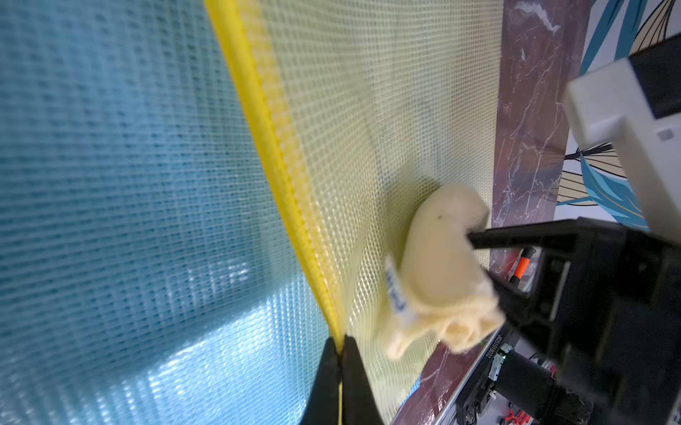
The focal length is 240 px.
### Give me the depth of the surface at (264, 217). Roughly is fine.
4 inches.

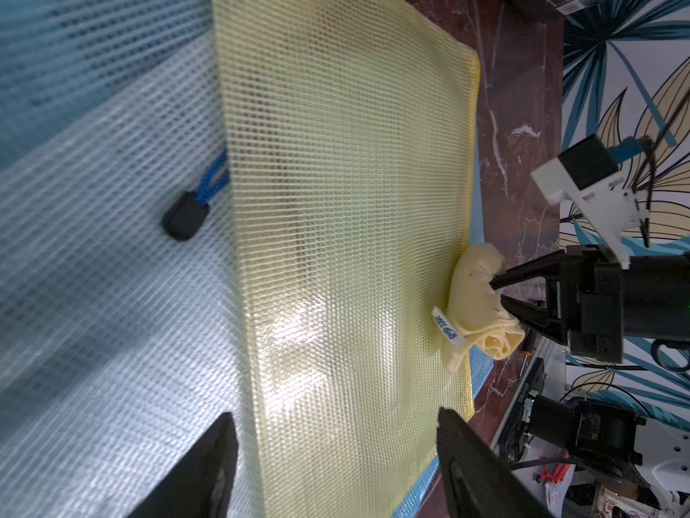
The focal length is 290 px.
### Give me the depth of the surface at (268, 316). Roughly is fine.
6 inches.

